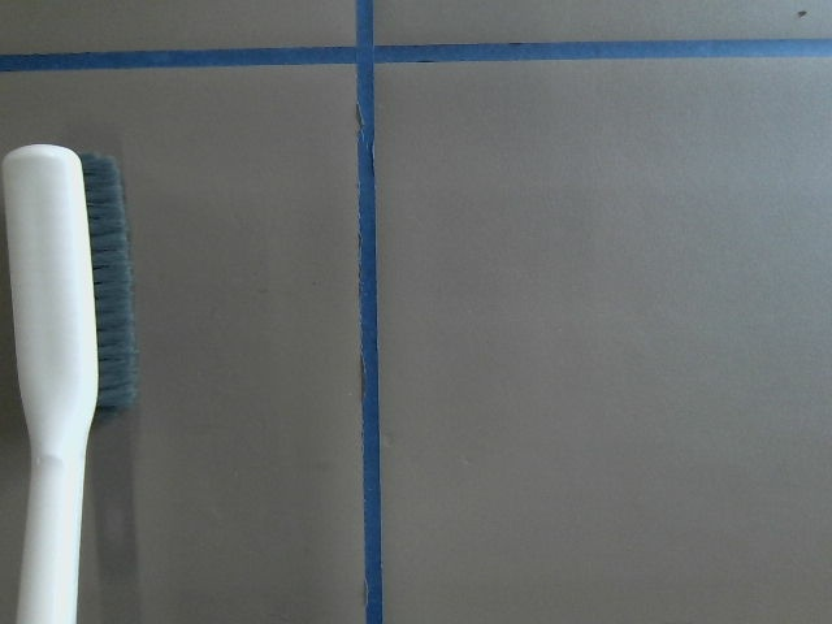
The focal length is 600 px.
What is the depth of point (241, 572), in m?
0.36
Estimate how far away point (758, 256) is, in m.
0.36
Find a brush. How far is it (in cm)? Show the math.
Location: (70, 272)
Opposite edges: (20, 385), (134, 381)
Size in the image = √((134 − 20)² + (385 − 381)²) = 114 px
Physical size ≈ 6.2 cm
Depth = focal length × physical size ÷ size in the image = 600 × 6.2 ÷ 114 = 32.6 cm
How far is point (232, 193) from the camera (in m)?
0.36
